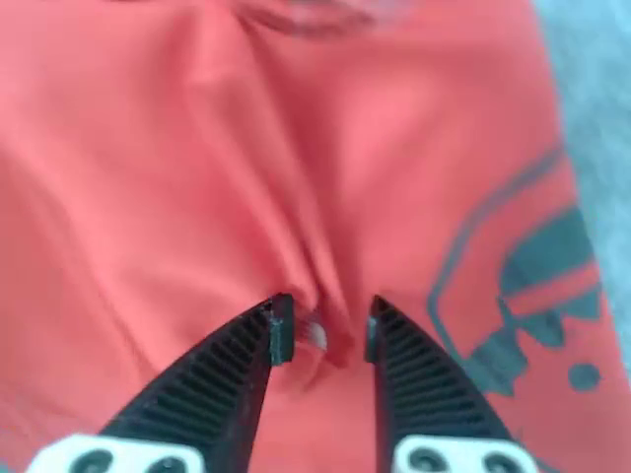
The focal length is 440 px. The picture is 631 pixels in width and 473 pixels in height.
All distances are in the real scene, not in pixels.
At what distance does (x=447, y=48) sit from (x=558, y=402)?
4.58 inches

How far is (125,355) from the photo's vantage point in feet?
0.47

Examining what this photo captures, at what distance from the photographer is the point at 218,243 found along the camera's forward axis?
0.13 metres

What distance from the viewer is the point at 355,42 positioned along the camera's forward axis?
0.380ft

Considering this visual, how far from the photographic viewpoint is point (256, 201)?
0.13 m

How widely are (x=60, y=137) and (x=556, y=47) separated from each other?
136mm

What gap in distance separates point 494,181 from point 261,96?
6.9 centimetres

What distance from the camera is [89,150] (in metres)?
0.12

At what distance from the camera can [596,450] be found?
5.98 inches

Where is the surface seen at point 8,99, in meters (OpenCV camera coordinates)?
(-0.085, -0.037, 0.119)

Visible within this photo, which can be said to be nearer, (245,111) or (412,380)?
(412,380)

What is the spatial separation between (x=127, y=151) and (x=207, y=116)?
0.03m

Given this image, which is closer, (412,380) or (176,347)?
(412,380)

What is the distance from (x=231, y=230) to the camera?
0.13 meters

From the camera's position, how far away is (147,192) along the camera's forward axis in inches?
4.97

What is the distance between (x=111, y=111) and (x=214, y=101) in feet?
0.09

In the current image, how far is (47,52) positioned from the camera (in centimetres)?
11.7

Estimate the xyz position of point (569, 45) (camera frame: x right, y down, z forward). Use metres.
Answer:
(0.065, -0.051, 0.118)

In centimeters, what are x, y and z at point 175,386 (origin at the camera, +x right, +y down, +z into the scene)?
(-3.1, 3.1, 9.1)

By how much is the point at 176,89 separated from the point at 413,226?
0.249 ft

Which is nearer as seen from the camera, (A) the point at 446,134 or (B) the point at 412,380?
(B) the point at 412,380
